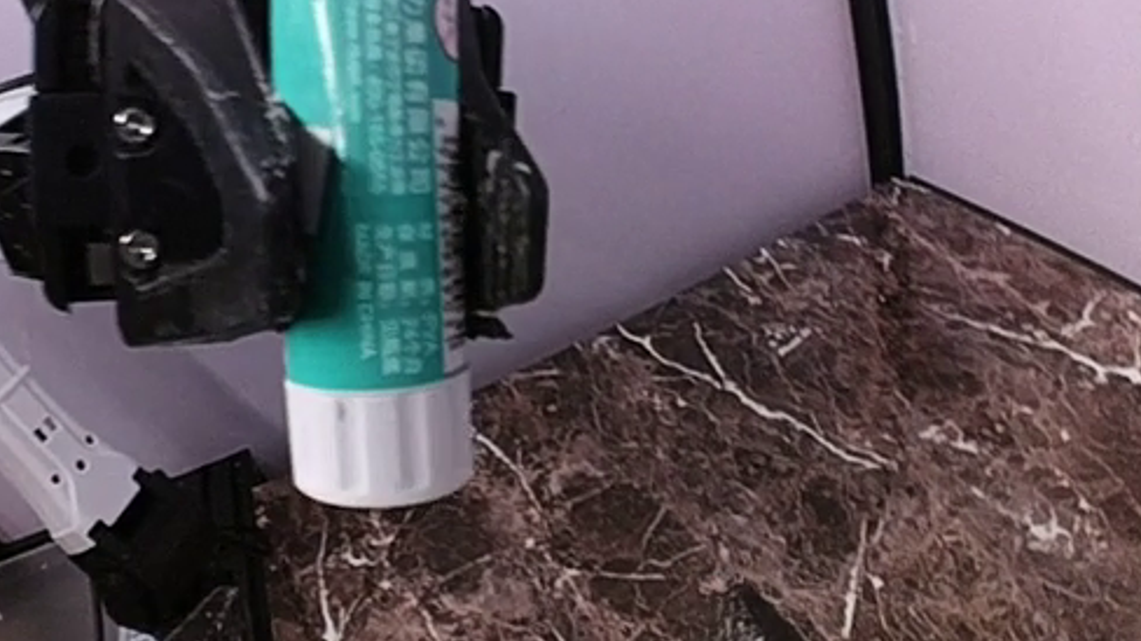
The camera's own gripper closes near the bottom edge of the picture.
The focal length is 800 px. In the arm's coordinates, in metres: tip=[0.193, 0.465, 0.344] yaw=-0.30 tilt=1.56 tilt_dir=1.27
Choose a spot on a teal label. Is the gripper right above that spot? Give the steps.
Teal label: pixel (363, 10)
Spot straight below the gripper: below the image
Gap right in the image ~ 0.006 m
Gap up in the image ~ 0.028 m
Image right, in the arm's axes = (cos(yaw), sin(yaw)) = (cos(-0.30), sin(-0.30)) = (0.955, -0.296)
Image up, in the arm's axes = (-sin(yaw), cos(yaw)) = (0.296, 0.955)
Move = gap right * image right + gap up * image up = 0.006 * (0.955, -0.296) + 0.028 * (0.296, 0.955) = (0.014, 0.025) m
Target = tip + move = (0.193, 0.465) + (0.014, 0.025) = (0.207, 0.490) m
Distance to move = sqrt(0.014**2 + 0.025**2) = 0.029 m
Lined up (within 0.02 m)? 0.029 >= 0.02, so no
